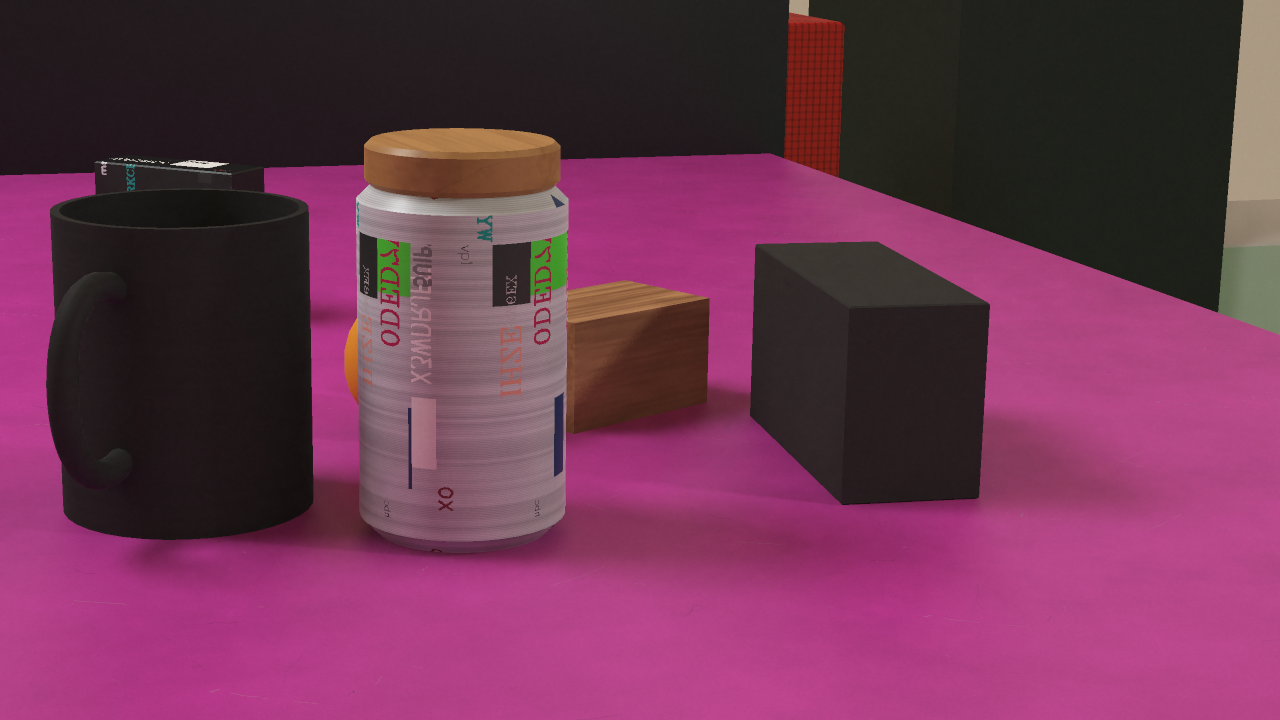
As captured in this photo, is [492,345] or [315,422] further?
[315,422]

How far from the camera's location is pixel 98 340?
72.2cm

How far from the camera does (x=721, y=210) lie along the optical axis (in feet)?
4.703

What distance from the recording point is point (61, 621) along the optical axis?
0.654 metres

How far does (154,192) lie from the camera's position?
2.583 ft

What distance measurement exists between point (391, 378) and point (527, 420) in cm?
4.7

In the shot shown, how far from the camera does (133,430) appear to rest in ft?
2.377

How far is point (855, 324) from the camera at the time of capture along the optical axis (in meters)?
0.771

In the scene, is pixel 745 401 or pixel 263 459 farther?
pixel 745 401

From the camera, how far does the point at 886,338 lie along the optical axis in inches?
30.48

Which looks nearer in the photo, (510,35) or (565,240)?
(565,240)

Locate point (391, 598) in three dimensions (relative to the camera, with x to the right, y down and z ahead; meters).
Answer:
(-0.079, 0.075, 0.679)

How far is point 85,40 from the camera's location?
1524 millimetres

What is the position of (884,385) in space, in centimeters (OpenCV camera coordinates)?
(8.9, 0.9, 77.8)

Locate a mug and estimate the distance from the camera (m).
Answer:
(181, 361), 0.719 m

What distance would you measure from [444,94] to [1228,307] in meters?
1.972

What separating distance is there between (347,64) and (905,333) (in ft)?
2.936

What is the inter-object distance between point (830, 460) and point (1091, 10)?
2392 millimetres
